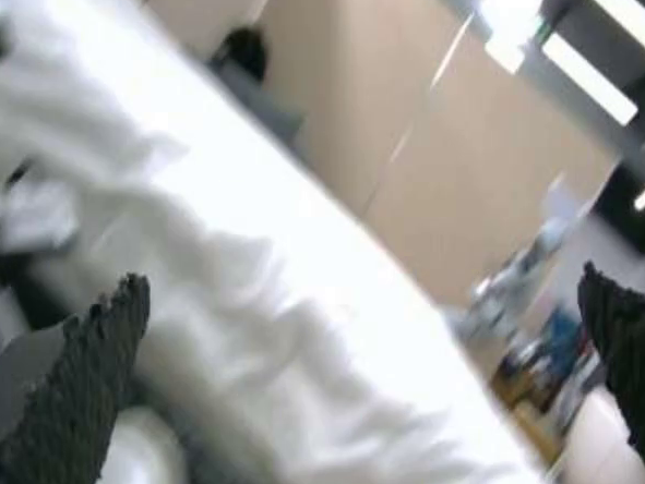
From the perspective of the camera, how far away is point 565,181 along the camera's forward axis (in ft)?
12.396

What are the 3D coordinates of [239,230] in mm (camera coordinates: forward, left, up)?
(619, 95, 9)

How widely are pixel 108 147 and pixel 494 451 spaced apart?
51.8 centimetres

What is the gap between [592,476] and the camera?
2.760 meters

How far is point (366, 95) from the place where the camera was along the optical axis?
398.4cm

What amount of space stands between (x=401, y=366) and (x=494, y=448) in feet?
0.437

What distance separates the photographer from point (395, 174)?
3935 millimetres

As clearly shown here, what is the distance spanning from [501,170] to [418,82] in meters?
0.769

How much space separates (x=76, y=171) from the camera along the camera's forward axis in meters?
0.595

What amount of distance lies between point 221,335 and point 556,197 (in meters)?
3.655

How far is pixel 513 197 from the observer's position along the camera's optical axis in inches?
149.84

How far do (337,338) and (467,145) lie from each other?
11.416 feet

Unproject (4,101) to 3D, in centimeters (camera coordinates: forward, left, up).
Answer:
(59.8, 35.1, 11.6)

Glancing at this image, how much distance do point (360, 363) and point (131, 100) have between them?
35.5 cm

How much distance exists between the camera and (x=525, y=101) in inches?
151.40

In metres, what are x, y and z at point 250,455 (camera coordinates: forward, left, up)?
(0.592, 0.081, -0.182)

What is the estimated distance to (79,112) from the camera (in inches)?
24.08

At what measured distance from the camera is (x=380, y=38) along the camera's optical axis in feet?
13.059
